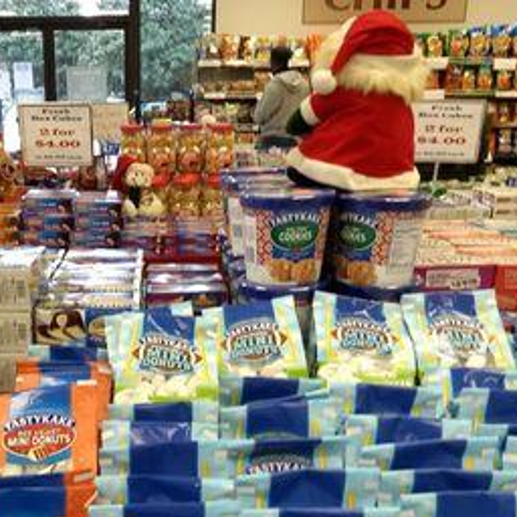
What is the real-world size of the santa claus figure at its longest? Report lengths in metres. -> 0.32
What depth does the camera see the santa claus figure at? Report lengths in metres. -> 2.08
